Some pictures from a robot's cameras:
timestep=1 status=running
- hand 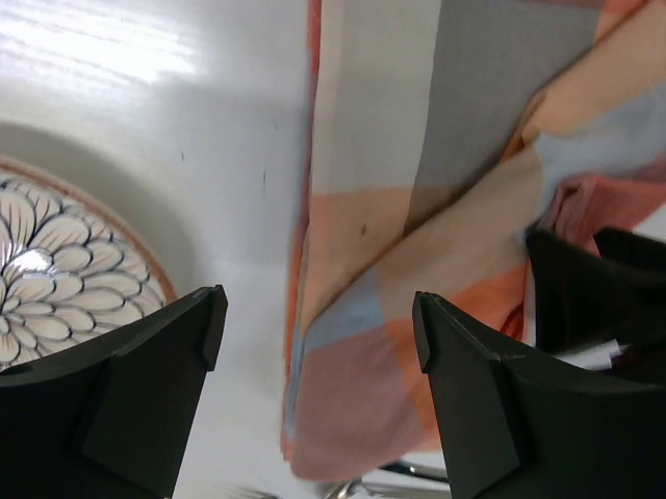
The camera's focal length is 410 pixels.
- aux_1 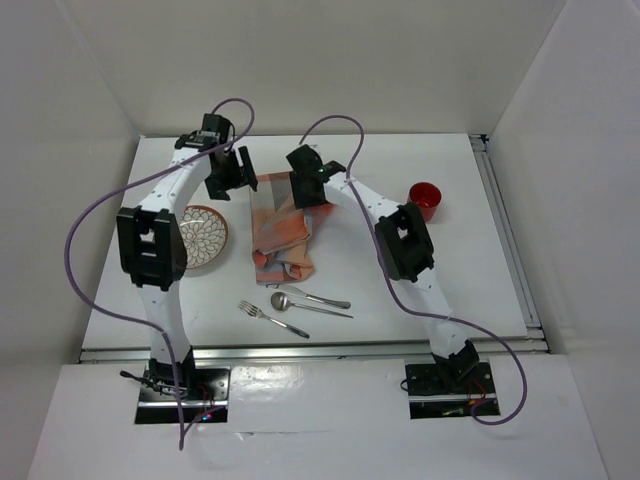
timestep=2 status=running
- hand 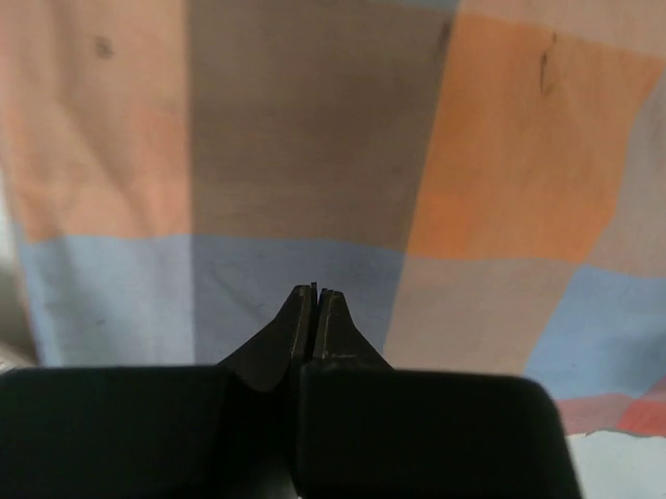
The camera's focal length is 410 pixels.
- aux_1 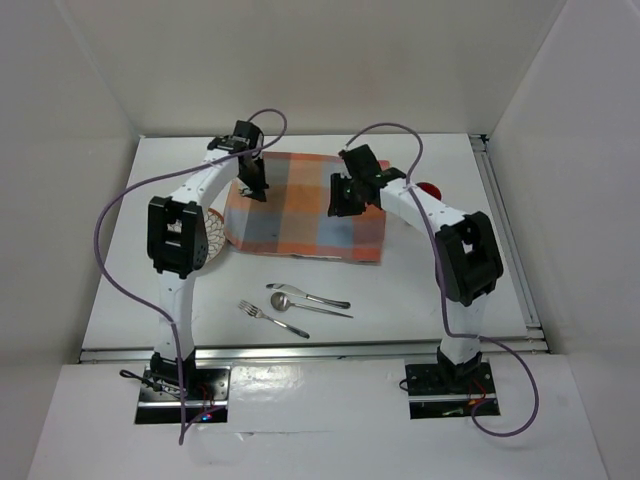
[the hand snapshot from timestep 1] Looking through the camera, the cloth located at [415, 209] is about 25.6cm away.
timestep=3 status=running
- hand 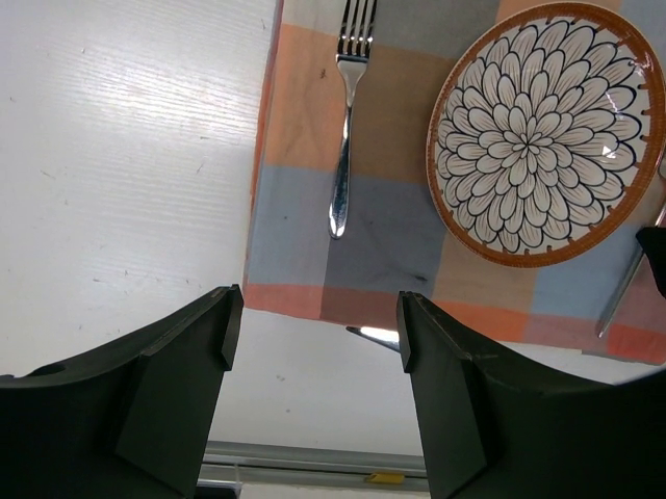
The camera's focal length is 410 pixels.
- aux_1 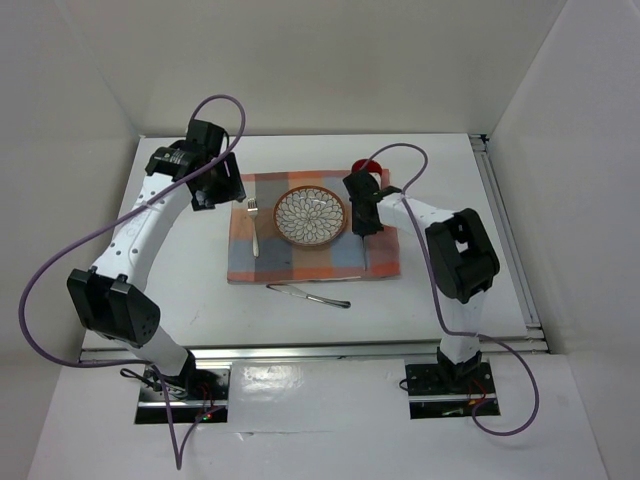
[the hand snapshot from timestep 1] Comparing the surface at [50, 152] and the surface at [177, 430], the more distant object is the surface at [50, 152].
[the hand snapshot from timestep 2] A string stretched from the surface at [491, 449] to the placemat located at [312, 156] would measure 16.1cm.
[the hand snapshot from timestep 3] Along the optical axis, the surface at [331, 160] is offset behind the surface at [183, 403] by 23.4cm.
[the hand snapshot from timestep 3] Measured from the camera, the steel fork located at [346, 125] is 32.9cm away.
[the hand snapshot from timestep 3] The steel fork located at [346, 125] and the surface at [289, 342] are 20.6cm apart.
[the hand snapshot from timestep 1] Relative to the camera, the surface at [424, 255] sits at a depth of 24.6cm.
